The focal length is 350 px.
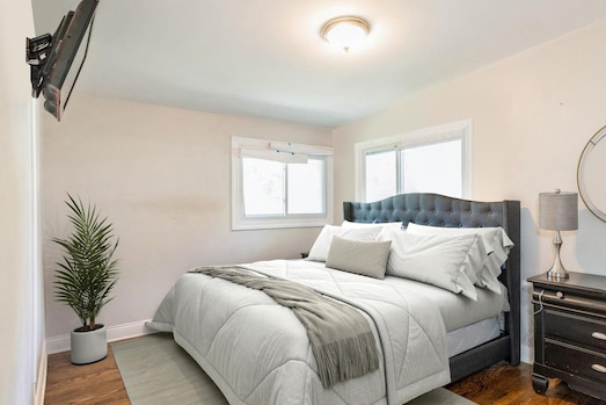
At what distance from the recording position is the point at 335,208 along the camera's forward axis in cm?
500

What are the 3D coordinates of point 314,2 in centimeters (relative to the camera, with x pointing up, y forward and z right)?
(117, 208, 7)

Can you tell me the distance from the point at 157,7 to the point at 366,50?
4.74ft

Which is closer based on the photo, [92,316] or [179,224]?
[92,316]

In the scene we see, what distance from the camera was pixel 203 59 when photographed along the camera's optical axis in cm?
284

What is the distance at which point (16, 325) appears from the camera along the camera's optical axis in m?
1.37

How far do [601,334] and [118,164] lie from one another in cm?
413

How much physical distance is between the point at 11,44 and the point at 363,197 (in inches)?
147

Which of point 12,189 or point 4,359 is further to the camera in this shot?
point 12,189

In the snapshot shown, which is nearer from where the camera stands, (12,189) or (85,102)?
(12,189)

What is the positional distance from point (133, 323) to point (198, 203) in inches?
53.9

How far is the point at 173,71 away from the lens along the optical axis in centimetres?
305

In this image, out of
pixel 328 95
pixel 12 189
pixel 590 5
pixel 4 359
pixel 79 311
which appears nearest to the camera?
pixel 4 359

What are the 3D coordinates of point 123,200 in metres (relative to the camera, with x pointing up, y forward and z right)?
(0.02, 3.66, -1.79)

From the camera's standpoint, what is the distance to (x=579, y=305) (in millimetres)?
2089

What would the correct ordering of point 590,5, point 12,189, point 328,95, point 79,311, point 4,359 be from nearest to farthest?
1. point 4,359
2. point 12,189
3. point 590,5
4. point 79,311
5. point 328,95

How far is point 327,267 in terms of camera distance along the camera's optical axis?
3.29m

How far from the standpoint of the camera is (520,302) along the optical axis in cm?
277

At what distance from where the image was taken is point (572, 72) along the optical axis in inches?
97.1

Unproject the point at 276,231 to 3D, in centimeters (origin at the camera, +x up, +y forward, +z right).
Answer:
(-37, 458, -33)

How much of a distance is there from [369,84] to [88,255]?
9.51ft

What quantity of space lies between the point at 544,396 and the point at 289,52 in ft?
9.87

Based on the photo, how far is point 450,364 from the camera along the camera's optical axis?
229 centimetres
